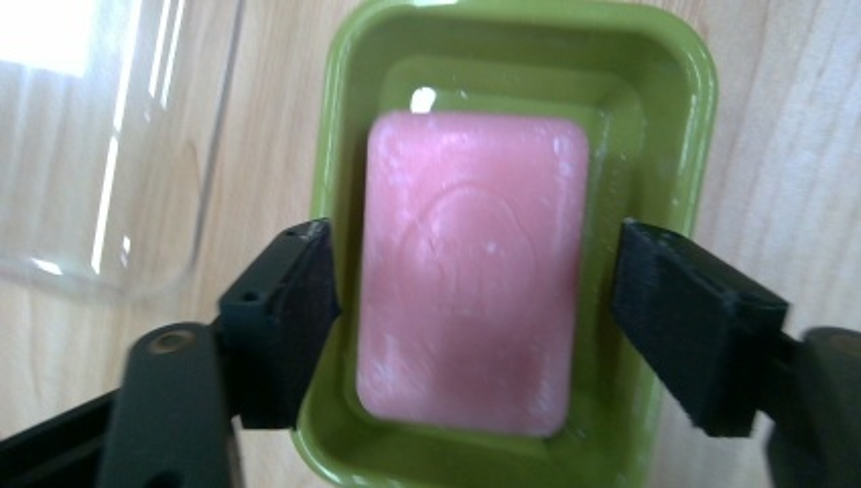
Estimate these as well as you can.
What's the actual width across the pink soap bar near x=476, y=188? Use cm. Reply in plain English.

The true width of the pink soap bar near x=476, y=188 is 4.9 centimeters.

